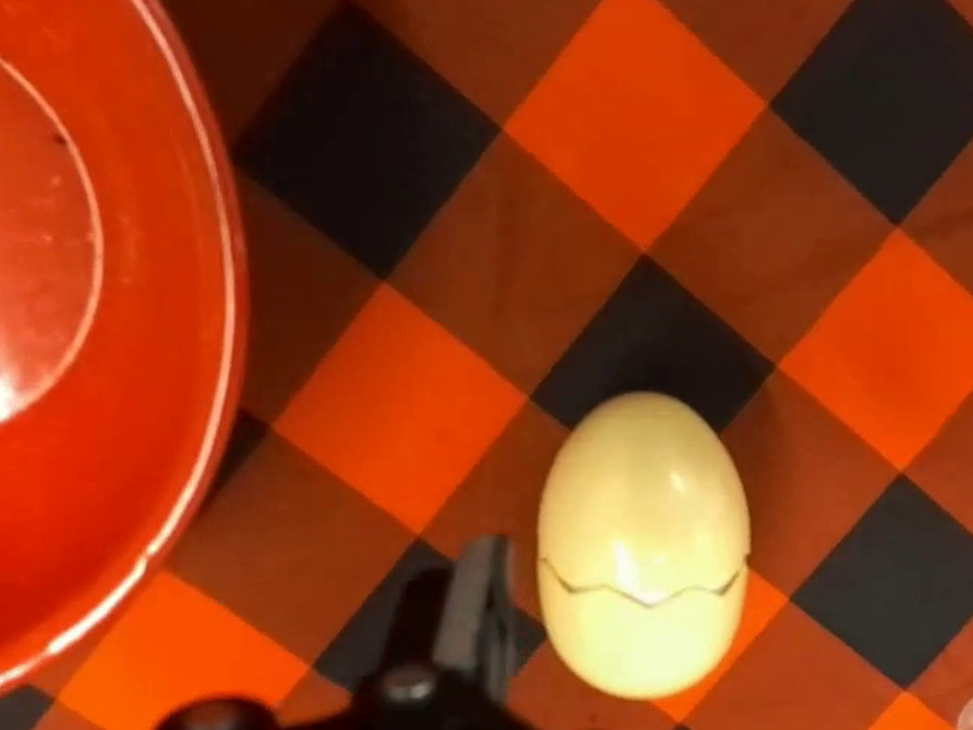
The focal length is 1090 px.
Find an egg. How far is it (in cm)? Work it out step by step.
Position in the image: (642, 548)
Edge pixels: (643, 394), (643, 697)
Size in pixels = 697 - 394 = 303 px
True size ≈ 6.0 cm
Distance from the camera = focal length · true size / size in pixels = 1090 · 6.0 / 303 = 21.6 cm
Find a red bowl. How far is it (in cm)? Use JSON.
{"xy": [166, 286], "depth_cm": 20.1}
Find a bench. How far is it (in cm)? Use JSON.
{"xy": [638, 109], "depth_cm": 22.5}
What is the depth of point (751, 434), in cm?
24.8
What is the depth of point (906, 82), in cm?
23.1
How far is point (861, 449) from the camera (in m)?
0.252
